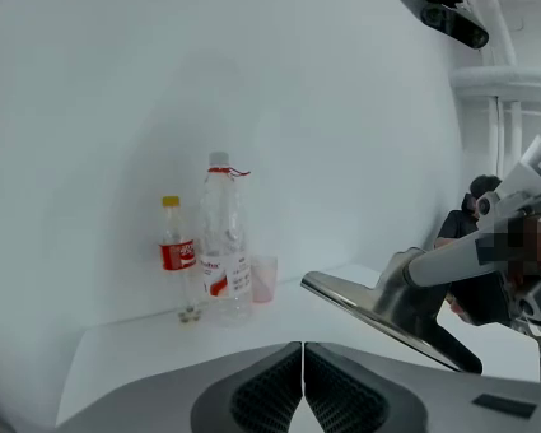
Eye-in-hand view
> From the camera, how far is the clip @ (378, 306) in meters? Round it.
0.13
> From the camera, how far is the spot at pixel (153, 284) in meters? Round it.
0.35
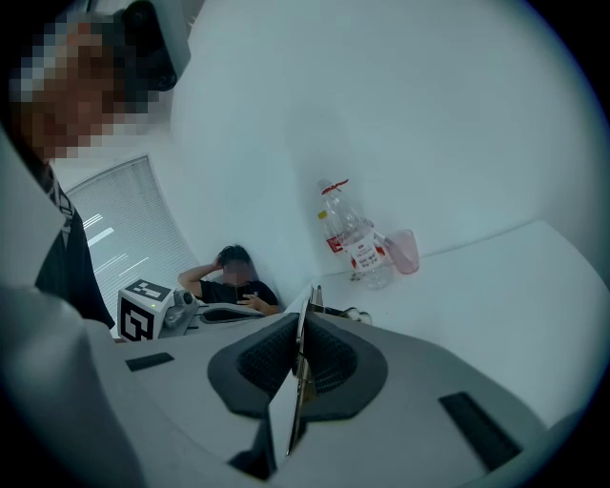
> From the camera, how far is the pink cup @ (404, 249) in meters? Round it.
0.31
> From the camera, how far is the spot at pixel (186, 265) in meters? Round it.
1.08
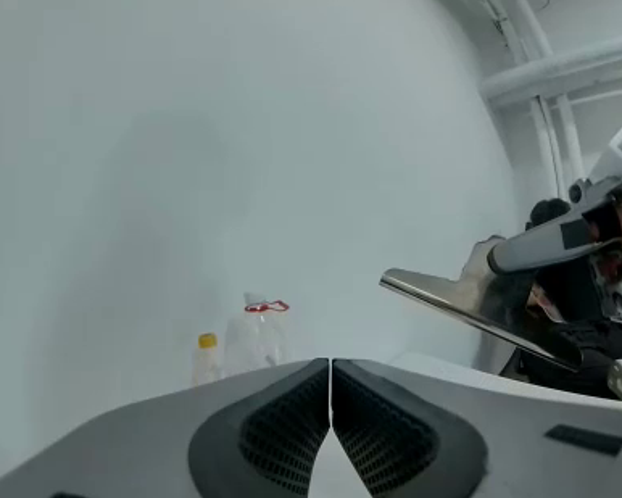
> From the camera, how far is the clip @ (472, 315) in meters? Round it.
0.17
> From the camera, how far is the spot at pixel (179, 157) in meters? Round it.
0.33
